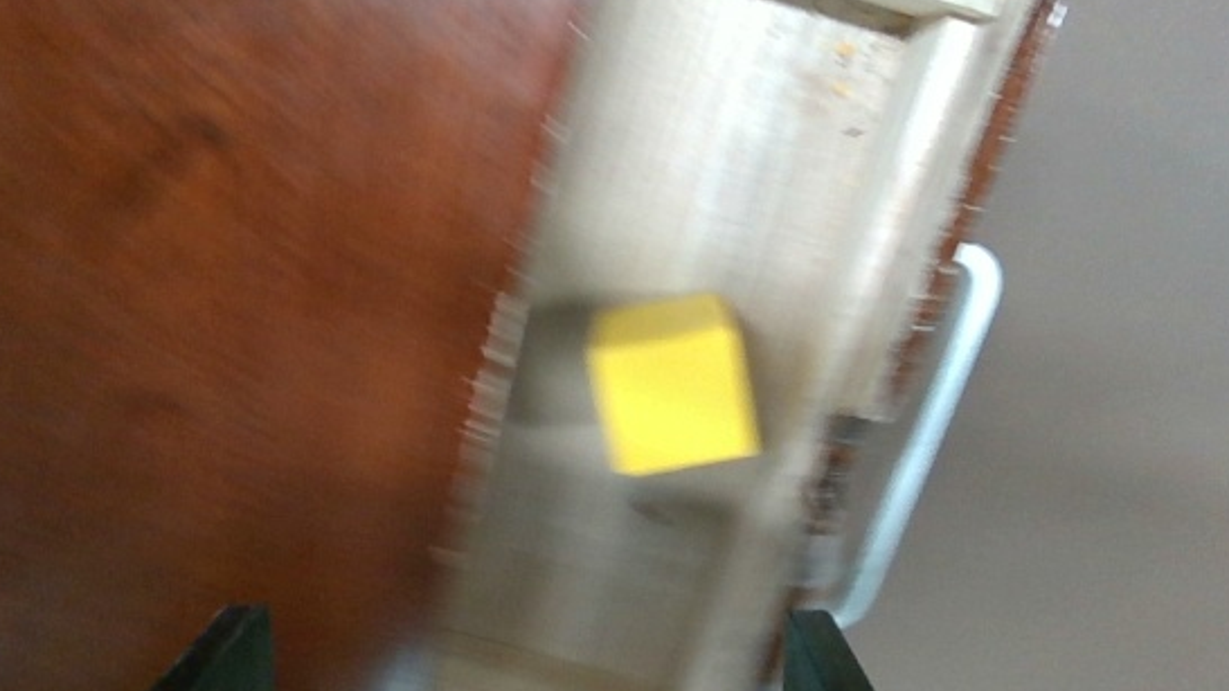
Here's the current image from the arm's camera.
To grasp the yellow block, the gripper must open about 2.1 inches.
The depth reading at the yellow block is 11.9 inches.
